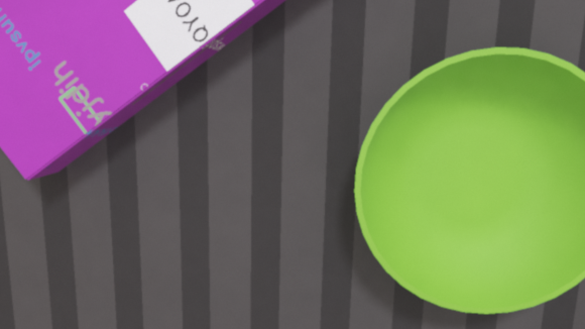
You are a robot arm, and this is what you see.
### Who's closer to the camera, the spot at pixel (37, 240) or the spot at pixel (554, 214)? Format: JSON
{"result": "spot at pixel (554, 214)"}

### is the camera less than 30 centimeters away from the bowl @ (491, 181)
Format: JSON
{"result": true}

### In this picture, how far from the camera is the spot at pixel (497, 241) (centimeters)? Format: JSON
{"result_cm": 22.7}

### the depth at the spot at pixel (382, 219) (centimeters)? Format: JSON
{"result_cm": 21.9}

